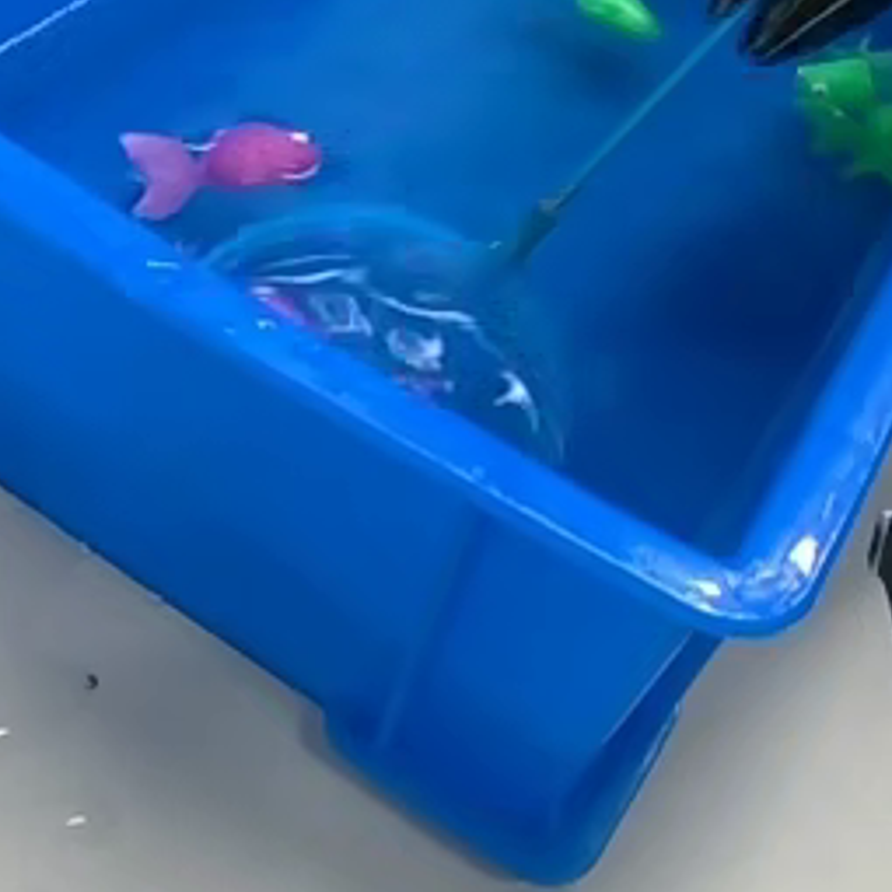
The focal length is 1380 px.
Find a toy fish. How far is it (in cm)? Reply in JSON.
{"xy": [246, 159], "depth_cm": 27.8}
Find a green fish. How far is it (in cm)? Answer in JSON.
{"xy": [603, 1], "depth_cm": 34.2}
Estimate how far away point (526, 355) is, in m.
0.27
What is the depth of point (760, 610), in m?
0.16
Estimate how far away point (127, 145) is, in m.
0.28
